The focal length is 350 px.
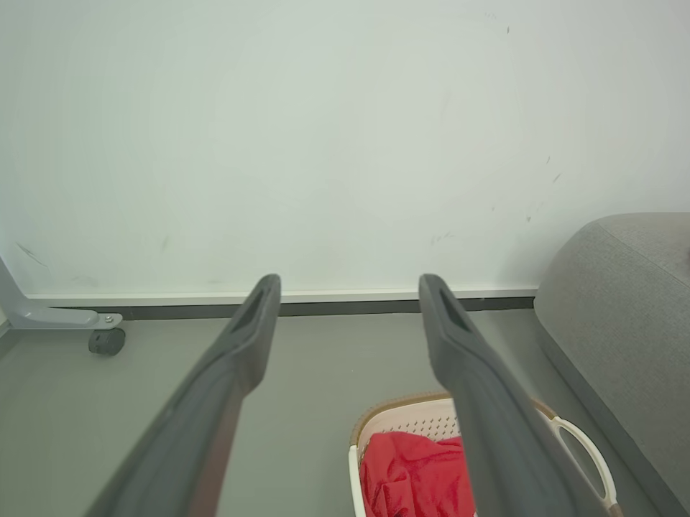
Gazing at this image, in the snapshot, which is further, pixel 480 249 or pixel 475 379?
pixel 480 249

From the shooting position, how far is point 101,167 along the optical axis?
1.970 ft

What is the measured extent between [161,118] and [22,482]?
597 mm

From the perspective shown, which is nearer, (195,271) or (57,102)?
(57,102)

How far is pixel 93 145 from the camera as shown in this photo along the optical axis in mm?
581

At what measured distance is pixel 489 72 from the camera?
1.948 ft

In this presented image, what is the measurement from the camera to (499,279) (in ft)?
2.688

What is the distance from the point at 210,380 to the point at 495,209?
748 mm

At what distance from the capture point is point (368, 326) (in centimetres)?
79.8

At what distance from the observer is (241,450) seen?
1.765 ft

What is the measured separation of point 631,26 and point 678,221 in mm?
344

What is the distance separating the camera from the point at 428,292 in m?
0.104

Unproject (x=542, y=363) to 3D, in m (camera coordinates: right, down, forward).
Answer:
(0.423, 0.226, 0.721)

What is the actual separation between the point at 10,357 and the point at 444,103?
953 millimetres

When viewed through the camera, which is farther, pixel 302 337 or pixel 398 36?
pixel 302 337

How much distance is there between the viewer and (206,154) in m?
0.611

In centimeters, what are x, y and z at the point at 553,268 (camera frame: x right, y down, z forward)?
(40.2, 2.0, 65.6)

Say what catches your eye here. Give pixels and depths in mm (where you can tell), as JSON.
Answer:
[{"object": "cream basket", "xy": [576, 437]}, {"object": "black caster", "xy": [106, 340], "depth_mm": 645}, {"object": "grey seat", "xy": [662, 359], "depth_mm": 444}]
